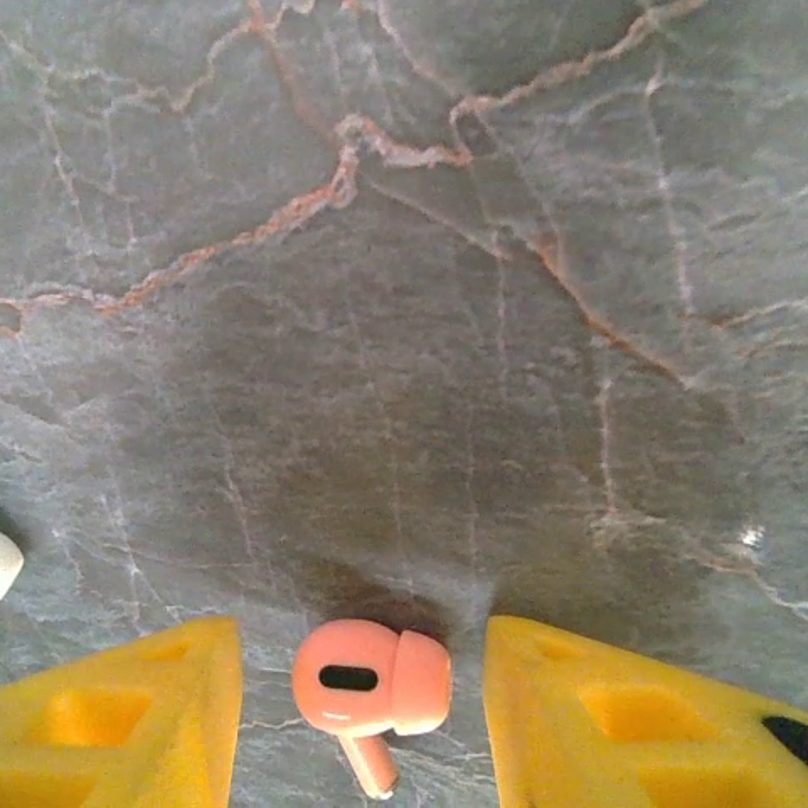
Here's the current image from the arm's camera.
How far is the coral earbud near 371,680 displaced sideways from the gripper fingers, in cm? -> Right 0.1 cm.
